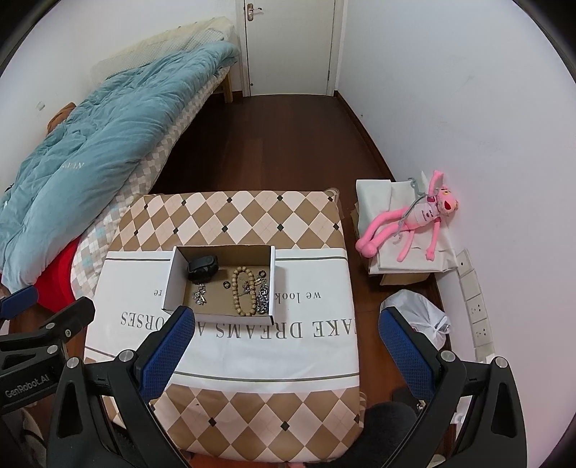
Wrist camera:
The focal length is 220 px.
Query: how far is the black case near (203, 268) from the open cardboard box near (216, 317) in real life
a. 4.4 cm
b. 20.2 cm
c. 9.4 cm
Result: c
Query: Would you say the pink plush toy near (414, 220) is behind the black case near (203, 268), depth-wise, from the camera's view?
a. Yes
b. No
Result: a
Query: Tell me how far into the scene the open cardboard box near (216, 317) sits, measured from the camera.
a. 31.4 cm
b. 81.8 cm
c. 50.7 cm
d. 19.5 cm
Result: a
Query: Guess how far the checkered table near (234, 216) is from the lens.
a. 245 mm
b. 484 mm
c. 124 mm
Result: b
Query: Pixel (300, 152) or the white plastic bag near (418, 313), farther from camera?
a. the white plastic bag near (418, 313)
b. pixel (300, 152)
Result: b
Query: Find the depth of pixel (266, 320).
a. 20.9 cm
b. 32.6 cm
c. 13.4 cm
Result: b
